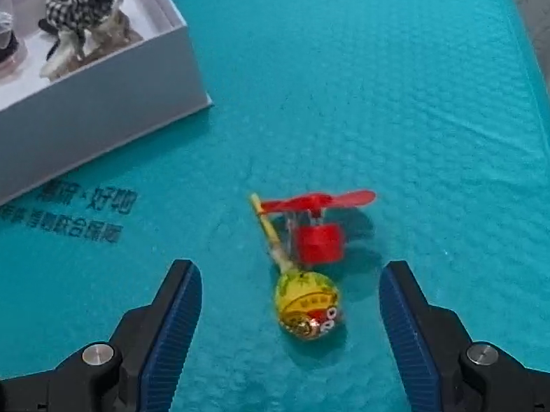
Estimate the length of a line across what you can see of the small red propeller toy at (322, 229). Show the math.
Physical size ≈ 2.9 cm
Endpoints: (317, 193), (328, 263)
Size in the image = √((328 − 317)² + (263 − 193)²) = 71 px
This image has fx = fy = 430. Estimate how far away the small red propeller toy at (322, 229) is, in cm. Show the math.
Depth = focal length × physical size / size in the image = 430 × 2.9 / 71 = 17.6 cm
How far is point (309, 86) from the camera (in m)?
0.26
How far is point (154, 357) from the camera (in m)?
0.08
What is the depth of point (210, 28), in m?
0.31
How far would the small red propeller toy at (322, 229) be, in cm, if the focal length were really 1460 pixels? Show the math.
Depth = focal length × physical size / size in the image = 1460 × 2.9 / 71 = 59.6 cm
